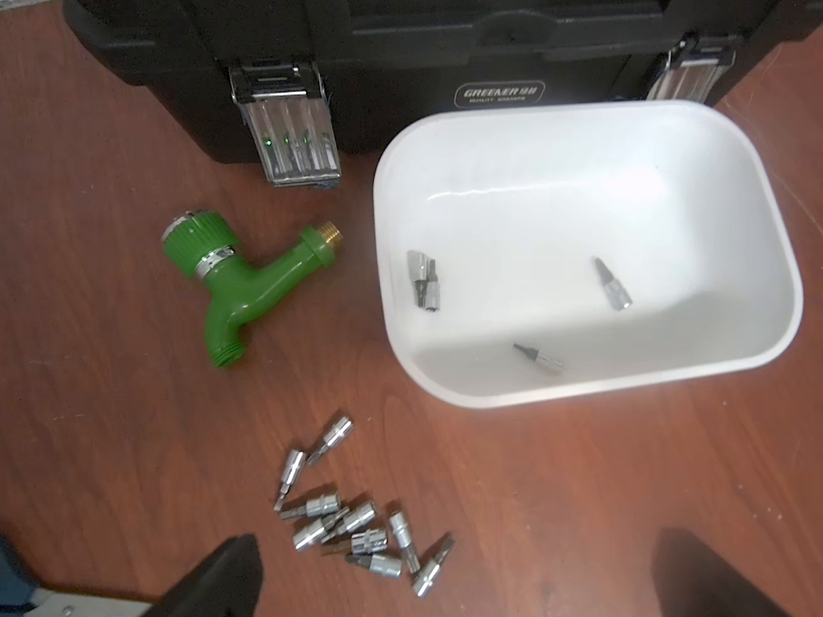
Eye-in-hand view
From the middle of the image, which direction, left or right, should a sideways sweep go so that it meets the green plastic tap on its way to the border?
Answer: left
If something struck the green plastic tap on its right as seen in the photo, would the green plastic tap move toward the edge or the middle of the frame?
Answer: the edge
